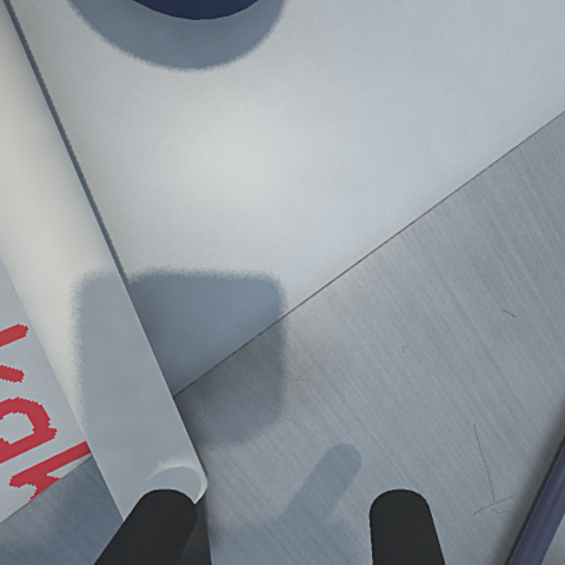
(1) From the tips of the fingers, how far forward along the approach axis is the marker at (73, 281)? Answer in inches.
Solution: 0.4 in
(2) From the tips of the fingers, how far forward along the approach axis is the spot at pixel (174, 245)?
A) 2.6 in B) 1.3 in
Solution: B
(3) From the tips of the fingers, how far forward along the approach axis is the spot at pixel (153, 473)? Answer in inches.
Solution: 0.4 in
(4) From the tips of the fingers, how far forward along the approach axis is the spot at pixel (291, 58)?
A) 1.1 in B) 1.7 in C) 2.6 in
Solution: B
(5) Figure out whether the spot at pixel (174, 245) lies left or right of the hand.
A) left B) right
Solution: A
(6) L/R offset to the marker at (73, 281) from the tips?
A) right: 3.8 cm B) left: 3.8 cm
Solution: B
